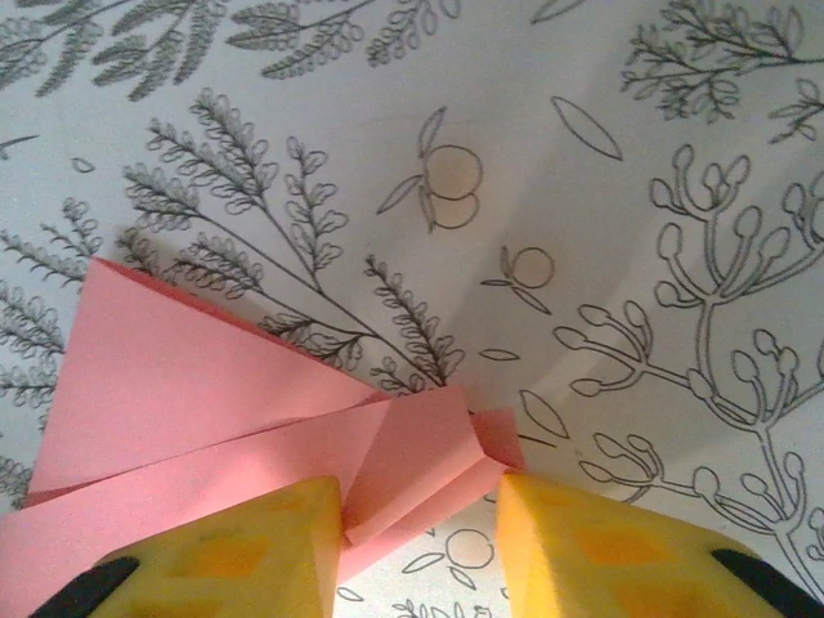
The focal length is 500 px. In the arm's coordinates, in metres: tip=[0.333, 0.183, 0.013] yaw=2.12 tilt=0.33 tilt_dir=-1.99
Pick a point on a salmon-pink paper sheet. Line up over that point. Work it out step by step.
Salmon-pink paper sheet: at (413, 460)
Spot straight below the gripper: (422, 500)
Error right in the picture ≈ 0.000 m
Error up in the picture ≈ 0.009 m
Picture right, in the arm's axes = (cos(yaw), sin(yaw)) = (cos(2.12), sin(2.12)) = (-0.522, 0.853)
Picture up, in the arm's axes = (-sin(yaw), cos(yaw)) = (-0.853, -0.522)
Move = error right × picture right + error up × picture up = 0.000 × (-0.522, 0.853) + 0.009 × (-0.853, -0.522) = (-0.008, -0.005) m
New position = tip + move = (0.333, 0.183) + (-0.008, -0.005) = (0.325, 0.178) m
Length of the move = √((-0.008)² + (-0.005)²) = 0.009 m
Lined up before the move (within 0.02 m)? 0.009 < 0.02, so yes
